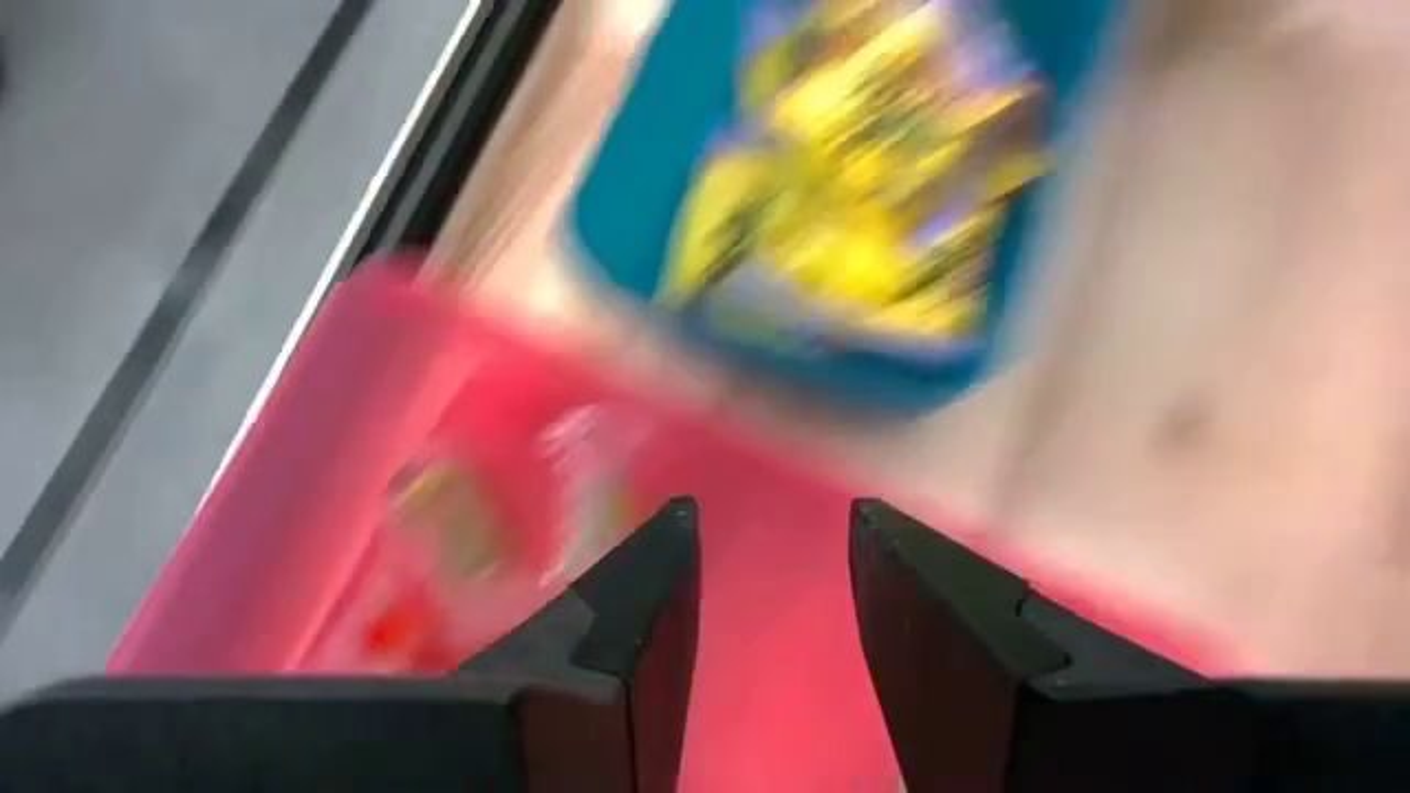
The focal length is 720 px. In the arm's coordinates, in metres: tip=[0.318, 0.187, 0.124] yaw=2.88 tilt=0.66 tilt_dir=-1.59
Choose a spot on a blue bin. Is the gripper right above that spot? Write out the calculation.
Blue bin: at (677, 109)
Going straight down, the gripper lands at: (817, 575)
Error right in the image ≈ -0.037 m
Error up in the image ≈ 0.151 m
Image right, in the arm's axes = (cos(yaw), sin(yaw)) = (cos(2.88), sin(2.88)) = (-0.966, 0.259)
Image up, in the arm's axes = (-sin(yaw), cos(yaw)) = (-0.259, -0.966)
Move = error right × image right + error up × image up = -0.037 × (-0.966, 0.259) + 0.151 × (-0.259, -0.966) = (-0.003, -0.155) m
Target = tip + move = (0.318, 0.187) + (-0.003, -0.155) = (0.315, 0.032) m
Length of the move = √((-0.003)² + (-0.155)²) = 0.155 m
Lined up (within 0.02 m)? 0.155 ≥ 0.02, so no
